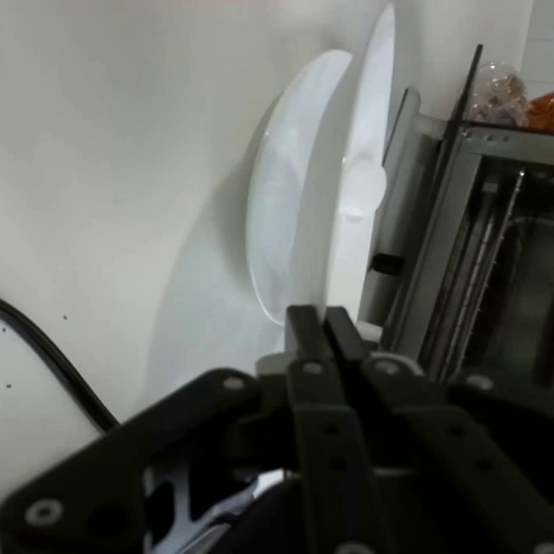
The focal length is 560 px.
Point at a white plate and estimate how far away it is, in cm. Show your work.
Location: (285, 145)
Edges: (257, 295), (315, 59)
Span in pixels = √((315 - 257)² + (295 - 59)²) = 243 px
Real span ≈ 13.2 cm
Distance = focal length × real span / span in pixels = 560 × 13.2 / 243 = 30.4 cm
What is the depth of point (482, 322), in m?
0.658
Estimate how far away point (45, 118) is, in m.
0.197
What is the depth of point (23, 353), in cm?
21.5
